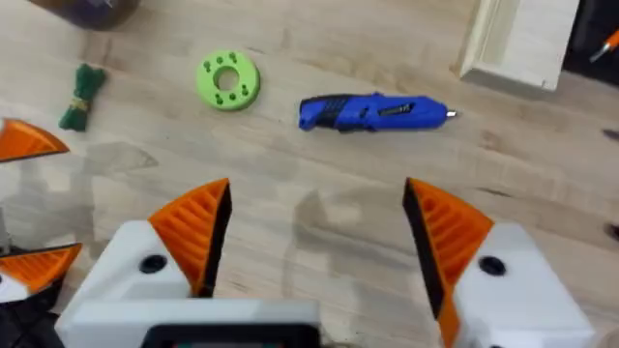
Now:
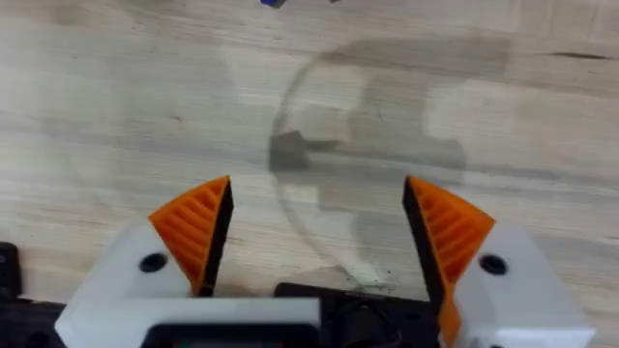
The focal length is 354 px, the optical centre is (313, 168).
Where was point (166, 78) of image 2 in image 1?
[225, 162]
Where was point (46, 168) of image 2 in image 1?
[118, 209]
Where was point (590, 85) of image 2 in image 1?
[502, 212]
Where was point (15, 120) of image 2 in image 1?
[110, 171]
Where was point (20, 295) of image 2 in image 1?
[53, 310]
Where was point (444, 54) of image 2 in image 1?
[409, 177]
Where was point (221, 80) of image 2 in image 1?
[261, 169]
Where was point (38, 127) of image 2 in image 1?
[124, 178]
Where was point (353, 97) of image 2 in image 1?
[347, 194]
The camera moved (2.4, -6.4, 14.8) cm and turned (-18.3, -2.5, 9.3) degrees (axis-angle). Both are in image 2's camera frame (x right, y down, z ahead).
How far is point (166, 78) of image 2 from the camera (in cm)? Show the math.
In image 1: (225, 162)
Lens distortion: small
With the camera's turn undone = (225, 162) rotated by (18.3, 2.5, -9.3) degrees = (228, 60)
Parallax in x = 228 - 166 = 62 px
Pixels from centre = 228 - 313 = -85 px
Depth = (focal length * move right - pixels from centre * move ahead) / parallax = (354 * 2.4 - (-85) * 14.8) / 62 = (849.6 - (-1258)) / 62 = 2107.6 / 62 = 34.0 cm
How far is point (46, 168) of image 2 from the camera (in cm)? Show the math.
In image 1: (118, 209)
Lens distortion: small
With the camera's turn undone = (118, 209) rotated by (18.3, 2.5, -9.3) degrees = (137, 125)
Parallax in x = 137 - 46 = 91 px
Pixels from centre = 137 - 313 = -176 px
Depth = (focal length * move right - pixels from centre * move ahead) / parallax = (354 * 2.4 - (-176) * 14.8) / 91 = (849.6 - (-2604.8)) / 91 = 3454.4 / 91 = 38.0 cm
